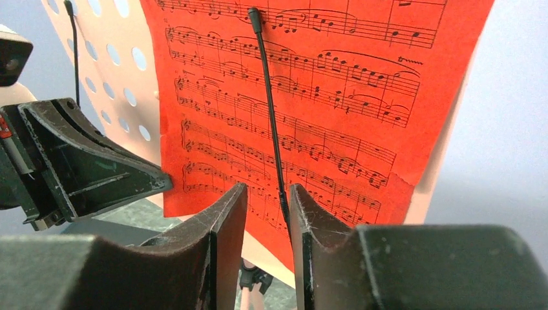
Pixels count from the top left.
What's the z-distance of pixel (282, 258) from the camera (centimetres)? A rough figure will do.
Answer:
23 cm.
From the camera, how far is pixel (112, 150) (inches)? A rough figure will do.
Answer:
10 in.
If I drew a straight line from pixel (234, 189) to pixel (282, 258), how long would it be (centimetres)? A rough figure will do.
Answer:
12 cm.
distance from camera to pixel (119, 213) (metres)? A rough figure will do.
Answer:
0.88 m.
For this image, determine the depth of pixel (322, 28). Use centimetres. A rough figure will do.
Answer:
14 cm.
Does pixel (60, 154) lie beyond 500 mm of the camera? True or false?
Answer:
False.
